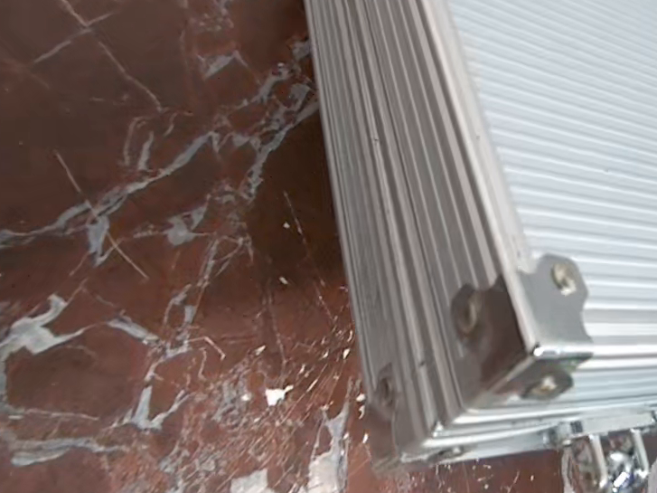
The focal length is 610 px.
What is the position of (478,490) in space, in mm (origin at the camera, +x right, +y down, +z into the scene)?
(62, 92, 245)

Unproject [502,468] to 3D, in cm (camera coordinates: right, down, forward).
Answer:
(7.4, 8.6, 25.1)

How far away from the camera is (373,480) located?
0.228 metres

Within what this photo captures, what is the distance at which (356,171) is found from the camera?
16.8 cm

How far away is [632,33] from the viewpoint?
19.5 cm

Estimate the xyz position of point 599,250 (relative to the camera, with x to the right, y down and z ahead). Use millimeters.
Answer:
(62, 1, 130)

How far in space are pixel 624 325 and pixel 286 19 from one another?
17.5 cm

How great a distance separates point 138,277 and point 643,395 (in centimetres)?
15.1

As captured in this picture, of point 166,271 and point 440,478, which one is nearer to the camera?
point 166,271

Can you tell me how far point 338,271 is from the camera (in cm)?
23.5

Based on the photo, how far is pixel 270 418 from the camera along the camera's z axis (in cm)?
21.6

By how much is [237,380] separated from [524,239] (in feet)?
0.412

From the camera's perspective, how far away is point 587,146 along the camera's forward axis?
5.85 inches

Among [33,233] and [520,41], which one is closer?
[520,41]

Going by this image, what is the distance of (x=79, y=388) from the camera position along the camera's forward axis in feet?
0.646

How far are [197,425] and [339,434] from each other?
48mm

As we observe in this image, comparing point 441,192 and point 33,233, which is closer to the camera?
point 441,192

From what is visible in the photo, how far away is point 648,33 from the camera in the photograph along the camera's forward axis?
0.203 meters

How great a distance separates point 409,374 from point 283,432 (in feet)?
0.302

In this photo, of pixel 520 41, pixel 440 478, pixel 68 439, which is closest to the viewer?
pixel 520 41

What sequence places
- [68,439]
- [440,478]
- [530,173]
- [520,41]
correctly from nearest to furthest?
[530,173] → [520,41] → [68,439] → [440,478]

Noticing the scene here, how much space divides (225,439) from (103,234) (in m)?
0.071

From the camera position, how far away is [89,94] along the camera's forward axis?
0.689 feet
